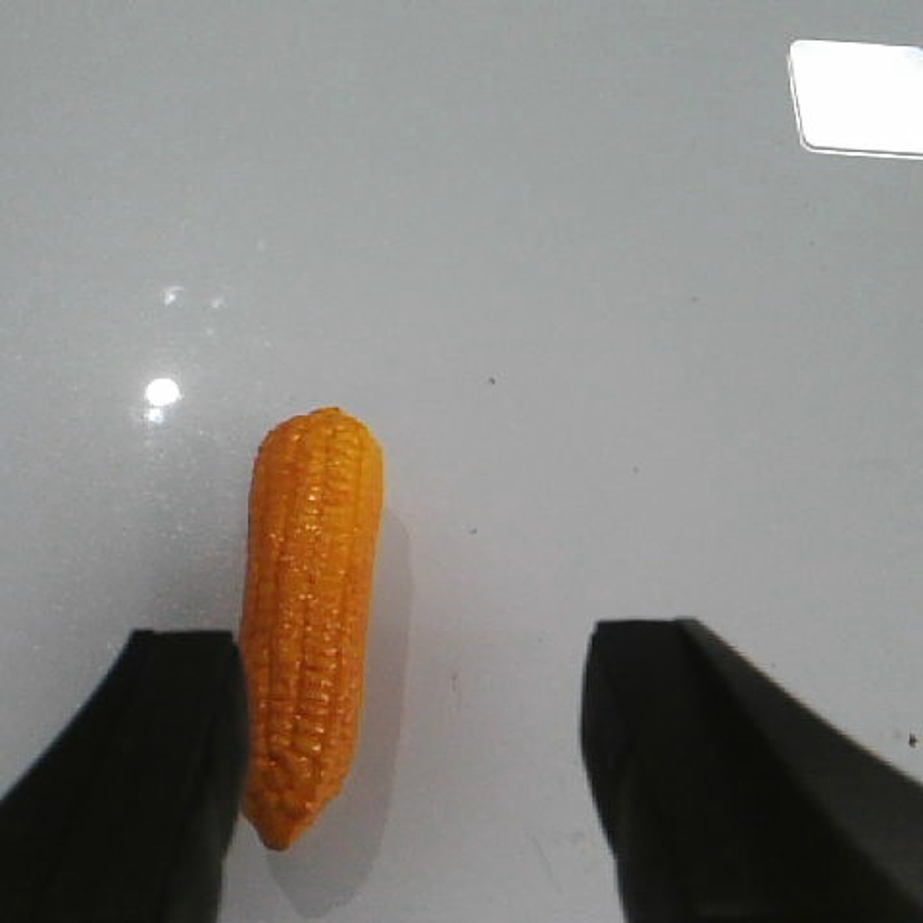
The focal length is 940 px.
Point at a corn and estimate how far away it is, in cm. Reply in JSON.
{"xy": [316, 491], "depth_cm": 30.1}
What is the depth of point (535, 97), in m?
0.444
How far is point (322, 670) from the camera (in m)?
0.279
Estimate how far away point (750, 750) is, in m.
0.087
